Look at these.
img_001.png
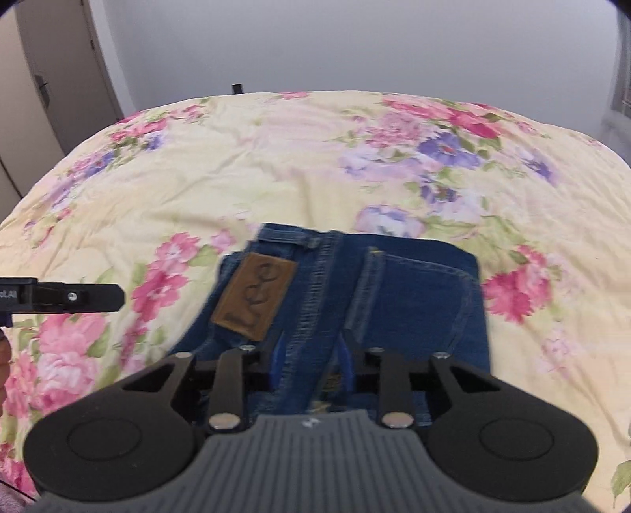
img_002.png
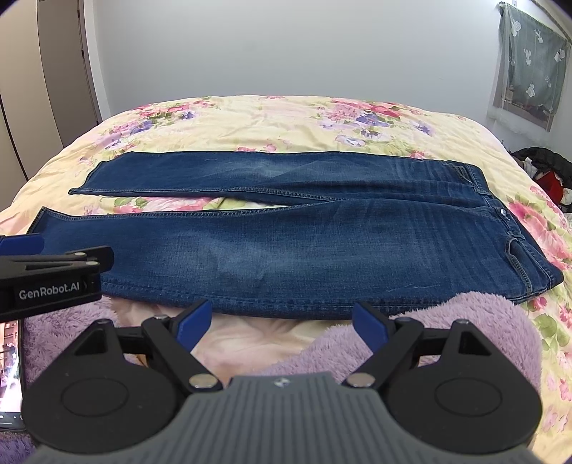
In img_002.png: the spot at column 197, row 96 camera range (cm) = 218.9
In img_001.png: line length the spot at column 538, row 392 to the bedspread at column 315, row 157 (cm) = 42.7
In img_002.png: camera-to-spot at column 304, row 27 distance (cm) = 156.3
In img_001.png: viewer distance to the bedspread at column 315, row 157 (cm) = 43.9
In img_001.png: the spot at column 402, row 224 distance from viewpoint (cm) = 32.3
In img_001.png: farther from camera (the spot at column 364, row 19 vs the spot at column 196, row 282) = spot at column 364, row 19
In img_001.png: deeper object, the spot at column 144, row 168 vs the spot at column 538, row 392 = spot at column 144, row 168
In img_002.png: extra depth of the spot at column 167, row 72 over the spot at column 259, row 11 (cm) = 53.4
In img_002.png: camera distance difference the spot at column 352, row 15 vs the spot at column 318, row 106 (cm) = 52.5
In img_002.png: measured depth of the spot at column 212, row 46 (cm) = 182.3
